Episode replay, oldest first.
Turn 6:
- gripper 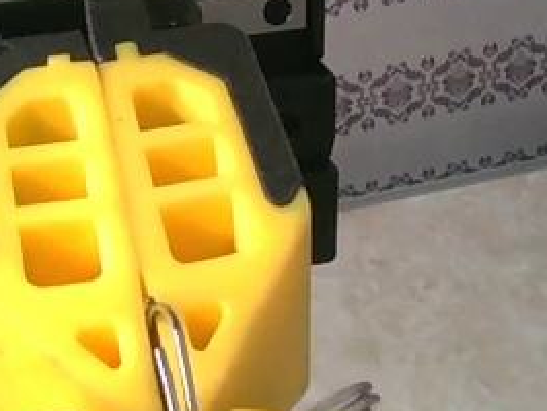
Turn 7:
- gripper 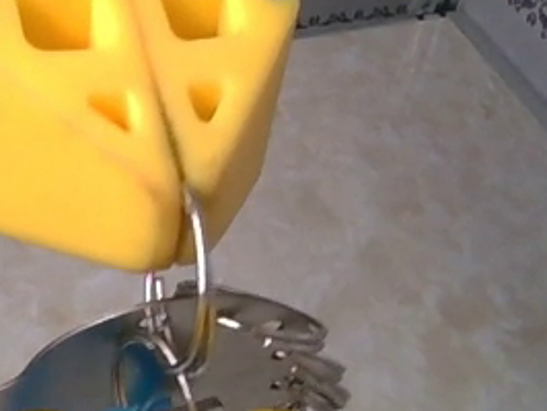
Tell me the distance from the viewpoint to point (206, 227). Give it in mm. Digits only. 98
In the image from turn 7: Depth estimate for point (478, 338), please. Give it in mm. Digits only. 669
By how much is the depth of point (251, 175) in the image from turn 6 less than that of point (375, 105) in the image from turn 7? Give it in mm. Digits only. 715
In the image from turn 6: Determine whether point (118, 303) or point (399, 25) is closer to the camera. point (118, 303)
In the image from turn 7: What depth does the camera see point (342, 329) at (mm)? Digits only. 651
